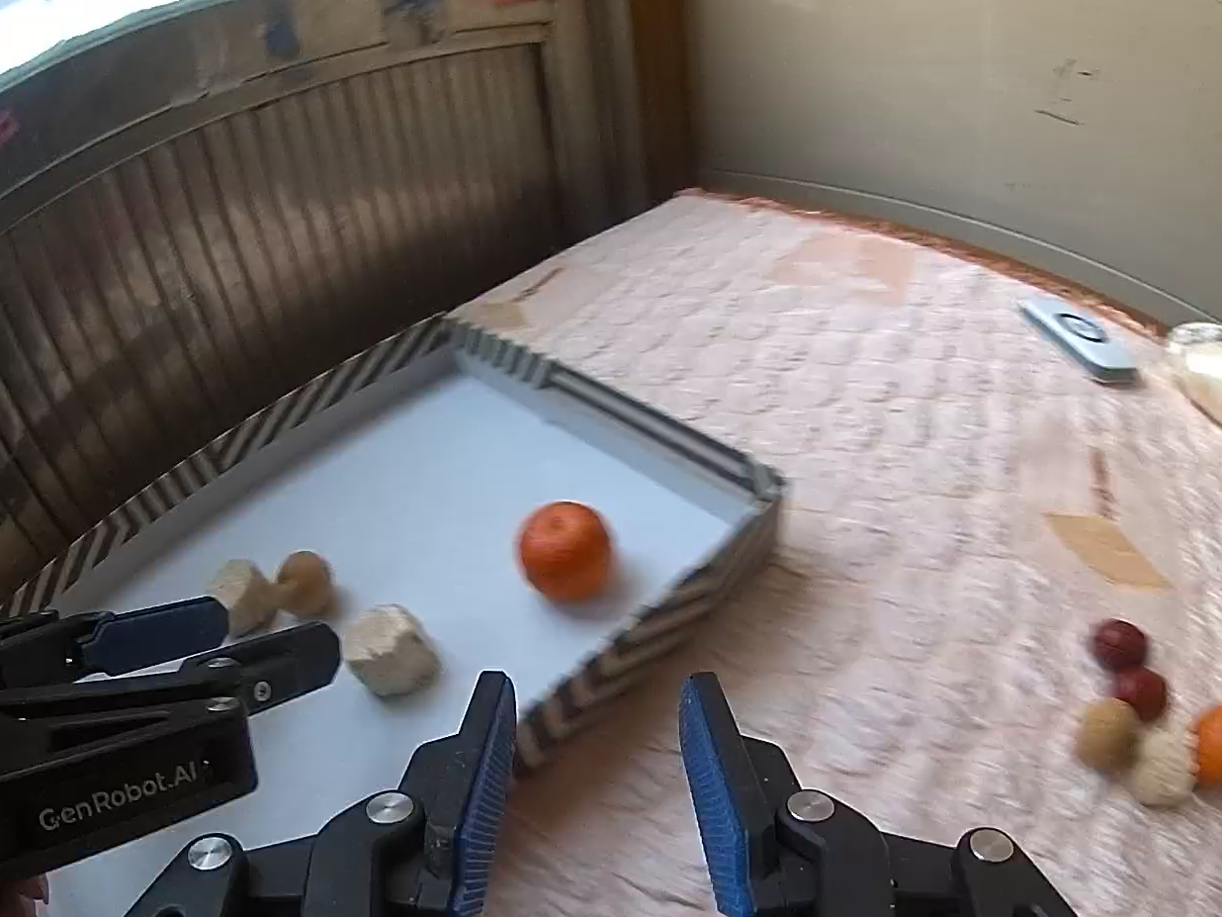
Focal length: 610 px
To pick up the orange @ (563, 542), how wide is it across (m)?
0.032 m

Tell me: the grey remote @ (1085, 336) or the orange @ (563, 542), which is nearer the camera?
the orange

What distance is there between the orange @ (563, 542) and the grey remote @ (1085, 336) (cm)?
39.1 cm

